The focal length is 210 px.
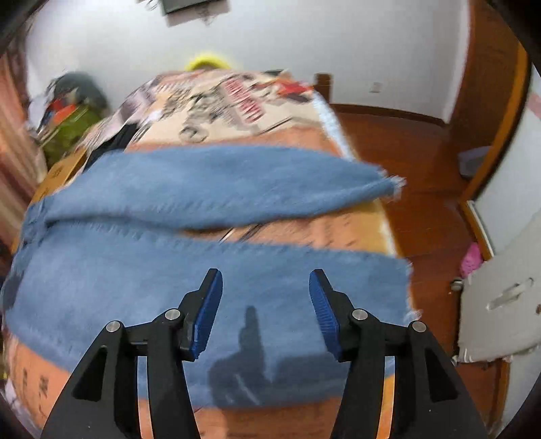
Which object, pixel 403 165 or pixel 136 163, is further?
pixel 403 165

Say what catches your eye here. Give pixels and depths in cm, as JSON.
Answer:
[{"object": "patterned orange cover", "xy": [236, 101], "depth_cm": 43.2}]

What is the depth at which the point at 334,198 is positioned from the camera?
25.5 cm

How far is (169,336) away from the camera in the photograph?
0.201 feet

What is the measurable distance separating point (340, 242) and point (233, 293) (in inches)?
5.31

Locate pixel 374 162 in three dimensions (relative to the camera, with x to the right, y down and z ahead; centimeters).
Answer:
(67.1, -38.0, 110.7)

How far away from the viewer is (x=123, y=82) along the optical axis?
1.032m

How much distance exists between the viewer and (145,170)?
26.3 cm

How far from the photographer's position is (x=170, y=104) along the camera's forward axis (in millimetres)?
502

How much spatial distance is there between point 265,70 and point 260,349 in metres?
1.536

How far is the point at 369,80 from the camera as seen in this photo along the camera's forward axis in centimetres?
115.9

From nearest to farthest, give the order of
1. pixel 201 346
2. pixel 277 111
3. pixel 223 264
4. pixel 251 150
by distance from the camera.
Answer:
pixel 201 346, pixel 223 264, pixel 251 150, pixel 277 111

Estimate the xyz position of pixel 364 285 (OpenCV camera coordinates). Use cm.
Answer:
(10.3, 6.4, 19.2)

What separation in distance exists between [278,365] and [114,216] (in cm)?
25.8

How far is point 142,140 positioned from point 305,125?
33.8cm

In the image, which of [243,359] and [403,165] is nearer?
[243,359]

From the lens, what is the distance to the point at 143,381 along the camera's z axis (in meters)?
0.130

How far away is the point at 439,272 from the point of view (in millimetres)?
717
